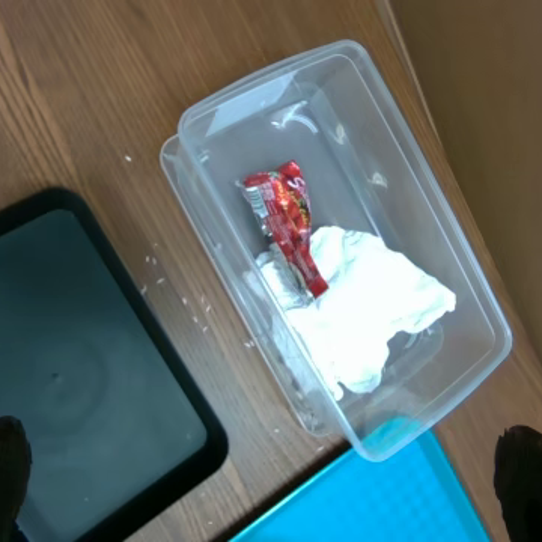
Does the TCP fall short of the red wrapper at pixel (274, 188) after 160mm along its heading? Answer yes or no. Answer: yes
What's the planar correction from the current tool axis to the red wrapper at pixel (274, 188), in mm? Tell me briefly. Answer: Shift 8mm right and 64mm down.
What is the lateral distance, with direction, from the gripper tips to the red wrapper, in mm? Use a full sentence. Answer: Relative to the jaws, the side-to-side position of the red wrapper is 8mm right.
